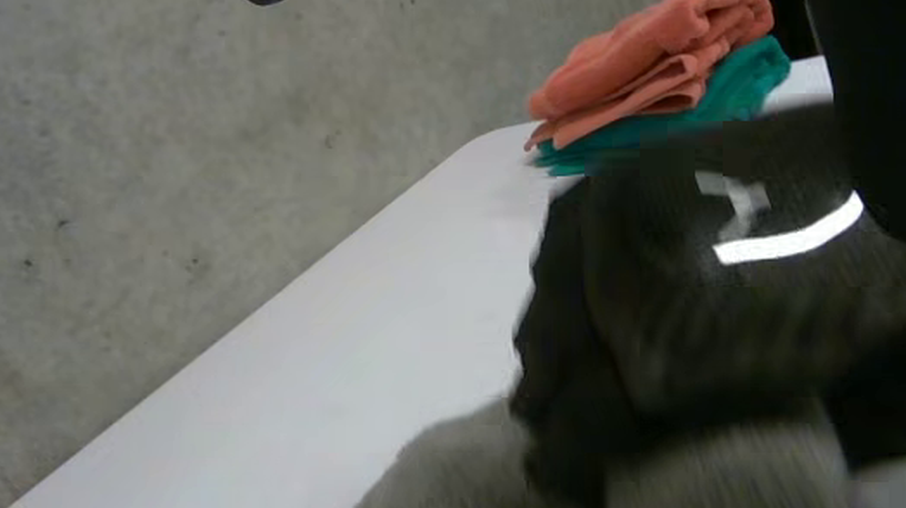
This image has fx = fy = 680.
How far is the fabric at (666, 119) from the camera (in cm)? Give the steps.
Physical size ~ 25.9 cm
Opposite edges: (552, 174), (788, 62)
Apparent size = sqrt((788 - 552)**2 + (174 - 62)**2) = 261 px
Distance from the camera = focal length * physical size / apparent size = 680 * 25.9 / 261 = 67.5 cm
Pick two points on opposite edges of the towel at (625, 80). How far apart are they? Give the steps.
Physical size ~ 25.4 cm
Opposite edges: (540, 128), (768, 1)
Apparent size = sqrt((768 - 540)**2 + (128 - 1)**2) = 261 px
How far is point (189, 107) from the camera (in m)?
0.668
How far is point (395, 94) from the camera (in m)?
0.886
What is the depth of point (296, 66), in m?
0.772
